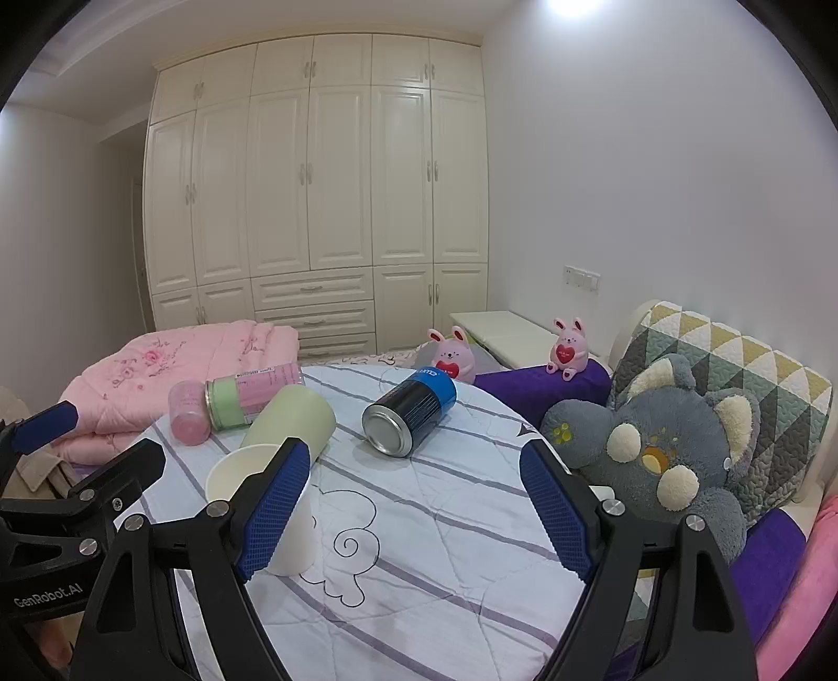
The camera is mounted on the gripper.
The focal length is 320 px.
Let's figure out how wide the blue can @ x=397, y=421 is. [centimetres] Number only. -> 6.2
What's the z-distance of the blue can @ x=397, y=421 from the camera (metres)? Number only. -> 0.314
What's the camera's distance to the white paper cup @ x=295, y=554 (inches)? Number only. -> 7.3
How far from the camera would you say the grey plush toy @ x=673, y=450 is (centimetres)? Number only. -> 47.6
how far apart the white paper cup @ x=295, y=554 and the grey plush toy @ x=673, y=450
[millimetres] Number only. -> 675
